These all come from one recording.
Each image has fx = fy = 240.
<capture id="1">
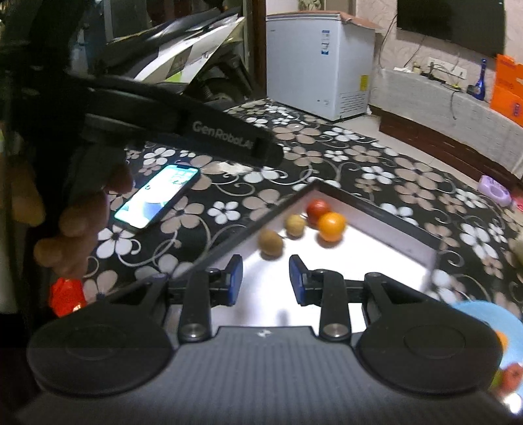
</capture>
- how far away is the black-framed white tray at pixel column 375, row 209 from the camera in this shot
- I'd say 0.259 m.
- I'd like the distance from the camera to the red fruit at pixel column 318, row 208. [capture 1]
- 0.279 m, roughly.
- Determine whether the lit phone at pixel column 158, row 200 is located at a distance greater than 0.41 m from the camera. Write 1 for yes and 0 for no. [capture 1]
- 0
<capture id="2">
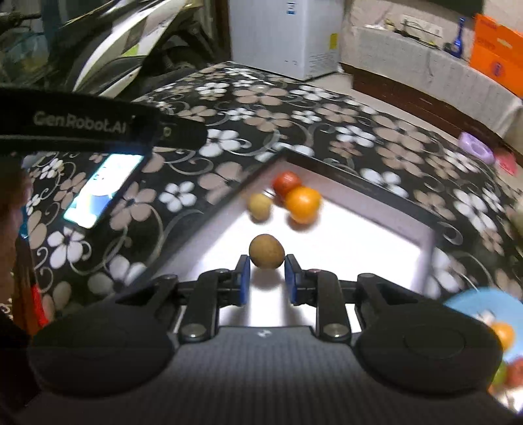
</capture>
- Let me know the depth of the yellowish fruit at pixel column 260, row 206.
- 0.222 m.
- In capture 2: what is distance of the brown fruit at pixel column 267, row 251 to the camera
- Maybe 0.144 m.
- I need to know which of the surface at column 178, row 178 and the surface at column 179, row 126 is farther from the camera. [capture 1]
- The surface at column 178, row 178, by depth.
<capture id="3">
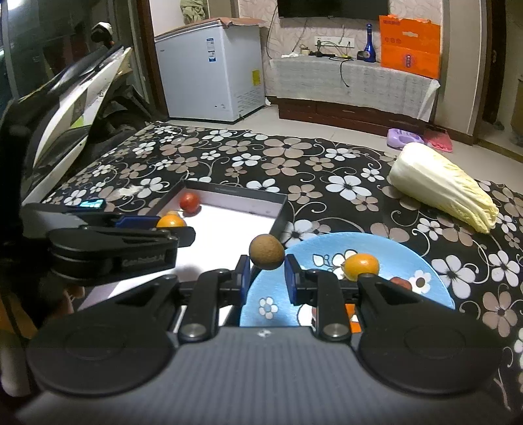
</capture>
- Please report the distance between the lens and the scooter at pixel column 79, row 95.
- That's 0.796 m.
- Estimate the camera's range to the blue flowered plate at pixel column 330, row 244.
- Its depth is about 0.264 m.
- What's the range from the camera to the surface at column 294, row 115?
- Somewhere near 1.879 m.
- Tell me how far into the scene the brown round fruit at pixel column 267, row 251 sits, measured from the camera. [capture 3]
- It's 0.146 m away.
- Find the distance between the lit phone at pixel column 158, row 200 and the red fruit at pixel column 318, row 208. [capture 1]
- ~0.220 m
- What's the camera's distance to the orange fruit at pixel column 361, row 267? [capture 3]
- I'd say 0.227 m.
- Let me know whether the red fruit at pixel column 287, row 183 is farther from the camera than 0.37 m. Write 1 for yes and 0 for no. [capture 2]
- 0
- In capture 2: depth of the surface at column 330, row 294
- Approximately 0.076 m.
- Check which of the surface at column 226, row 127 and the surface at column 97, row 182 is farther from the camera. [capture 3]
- My answer is the surface at column 226, row 127.
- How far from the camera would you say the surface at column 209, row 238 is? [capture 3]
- The camera is 0.320 m from the surface at column 209, row 238.
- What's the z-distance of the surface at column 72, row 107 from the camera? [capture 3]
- 0.789 m.
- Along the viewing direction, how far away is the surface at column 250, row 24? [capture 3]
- About 1.620 m from the camera.
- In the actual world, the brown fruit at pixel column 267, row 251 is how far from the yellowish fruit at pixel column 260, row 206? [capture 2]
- approx 0.082 m
